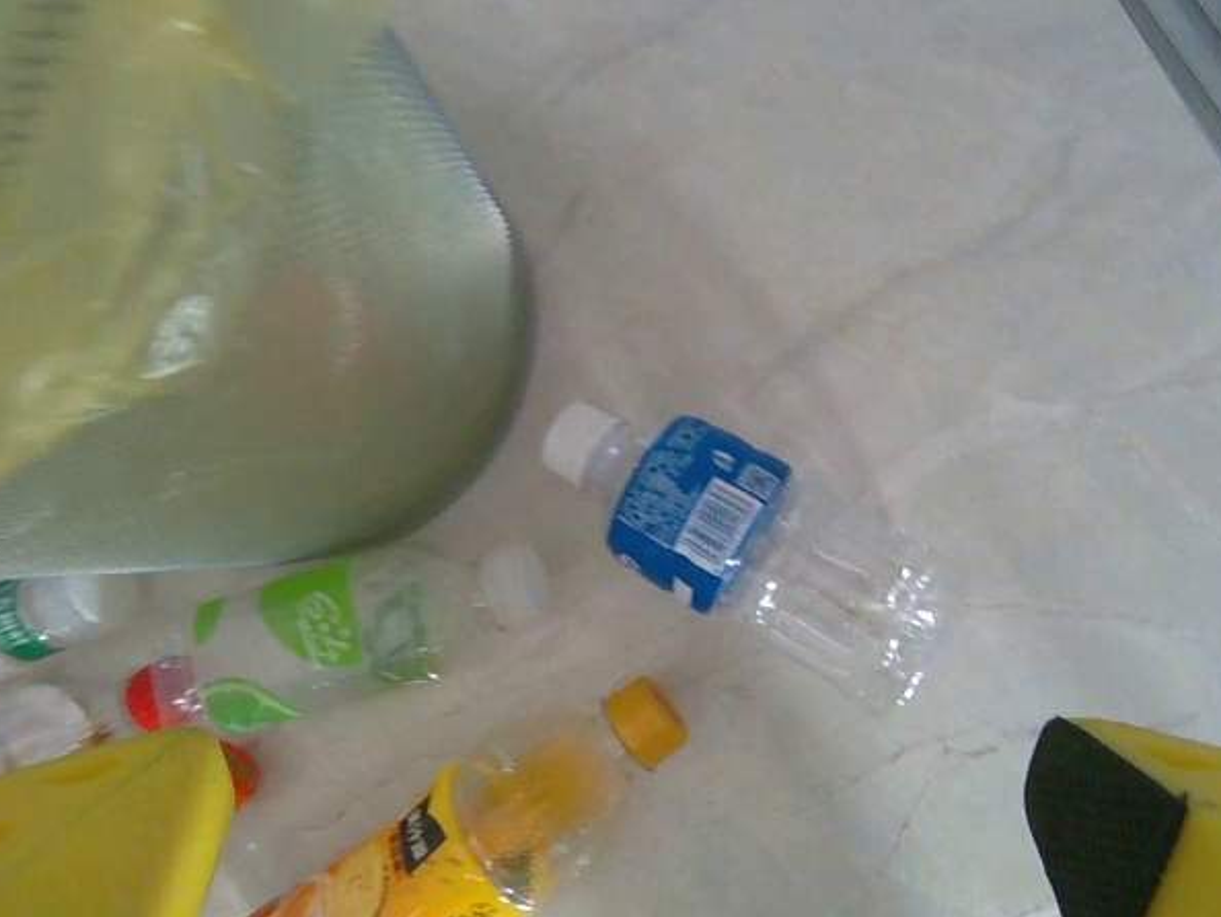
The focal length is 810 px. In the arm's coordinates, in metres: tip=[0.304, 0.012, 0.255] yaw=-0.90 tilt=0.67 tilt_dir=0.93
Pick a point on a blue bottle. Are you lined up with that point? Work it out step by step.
Blue bottle: at (697, 510)
Where the gripper would land if it went straight down: (746, 658)
Offset right in the picture ≈ -0.011 m
Offset up in the picture ≈ 0.052 m
Picture right, in the arm's axes = (cos(yaw), sin(yaw)) = (cos(-0.90), sin(-0.90)) = (0.622, -0.783)
Picture up, in the arm's axes = (-sin(yaw), cos(yaw)) = (0.783, 0.622)
Move = offset right × picture right + offset up × picture up = -0.011 × (0.622, -0.783) + 0.052 × (0.783, 0.622) = (0.034, 0.041) m
New position = tip + move = (0.304, 0.012) + (0.034, 0.041) = (0.338, 0.053) m
Distance to move = √(0.034² + 0.041²) = 0.053 m
Lined up (within 0.02 m)? 0.053 ≥ 0.02, so no
